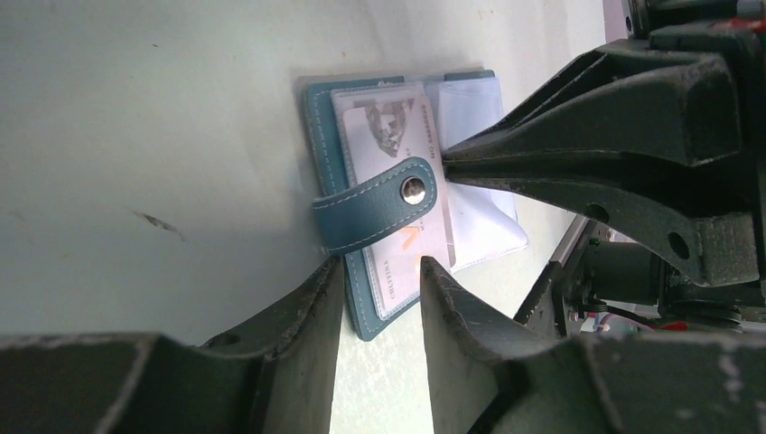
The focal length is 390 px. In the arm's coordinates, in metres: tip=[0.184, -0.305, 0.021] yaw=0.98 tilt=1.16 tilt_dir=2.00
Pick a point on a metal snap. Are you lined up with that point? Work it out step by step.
Metal snap: pixel (413, 187)
Spot straight below the gripper: (363, 263)
Error right in the image ≈ -0.004 m
Error up in the image ≈ 0.029 m
Image right, in the arm's axes = (cos(yaw), sin(yaw)) = (cos(0.98), sin(0.98)) = (0.557, 0.830)
Image up, in the arm's axes = (-sin(yaw), cos(yaw)) = (-0.830, 0.557)
Move = error right × image right + error up × image up = -0.004 × (0.557, 0.830) + 0.029 × (-0.830, 0.557) = (-0.026, 0.013) m
New position = tip + move = (0.184, -0.305) + (-0.026, 0.013) = (0.158, -0.292) m
Distance to move = √((-0.026)² + 0.013²) = 0.029 m
Lined up (within 0.02 m)? 0.029 ≥ 0.02, so no
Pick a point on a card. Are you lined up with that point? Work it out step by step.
Card: pixel (389, 128)
Spot straight below the gripper: (363, 263)
Error right in the image ≈ 0.012 m
Error up in the image ≈ 0.056 m
Image right, in the arm's axes = (cos(yaw), sin(yaw)) = (cos(0.98), sin(0.98)) = (0.557, 0.830)
Image up, in the arm's axes = (-sin(yaw), cos(yaw)) = (-0.830, 0.557)
Move = error right × image right + error up × image up = 0.012 × (0.557, 0.830) + 0.056 × (-0.830, 0.557) = (-0.040, 0.041) m
New position = tip + move = (0.184, -0.305) + (-0.040, 0.041) = (0.144, -0.264) m
Distance to move = √((-0.040)² + 0.041²) = 0.057 m
Lined up (within 0.02 m)? 0.057 ≥ 0.02, so no
